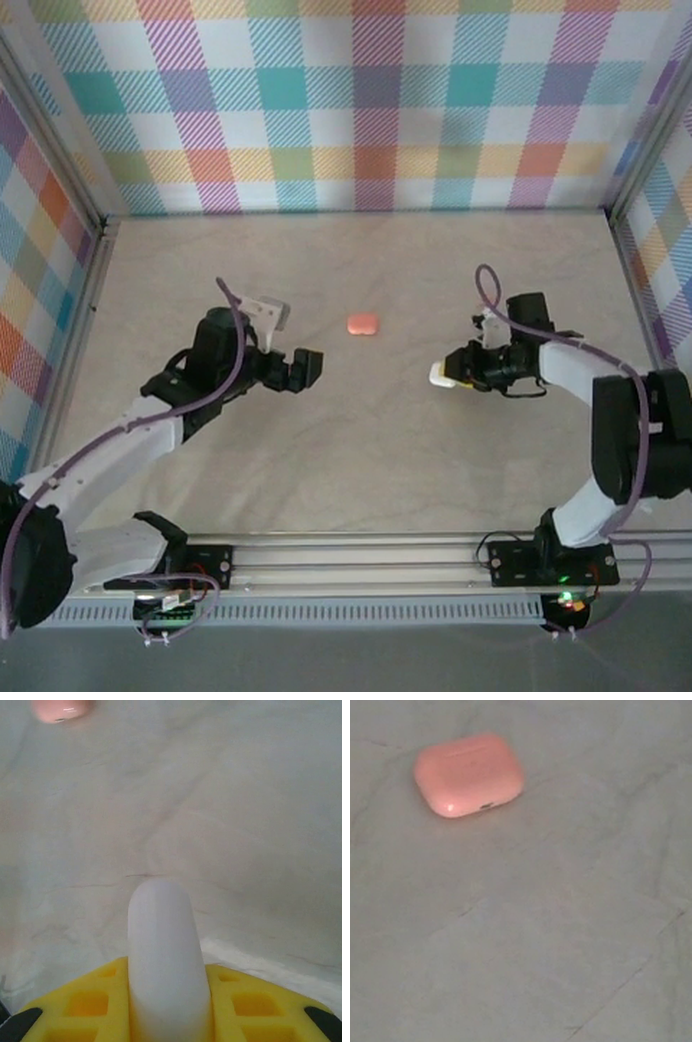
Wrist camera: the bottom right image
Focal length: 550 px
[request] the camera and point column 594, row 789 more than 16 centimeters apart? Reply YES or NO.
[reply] YES
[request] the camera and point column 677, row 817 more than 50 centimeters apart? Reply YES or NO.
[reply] NO
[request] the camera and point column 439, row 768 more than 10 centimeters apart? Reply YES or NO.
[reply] YES
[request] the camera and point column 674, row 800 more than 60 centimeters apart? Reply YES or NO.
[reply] NO
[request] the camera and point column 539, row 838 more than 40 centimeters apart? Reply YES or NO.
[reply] NO
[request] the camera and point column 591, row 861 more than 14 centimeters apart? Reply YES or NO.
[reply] YES
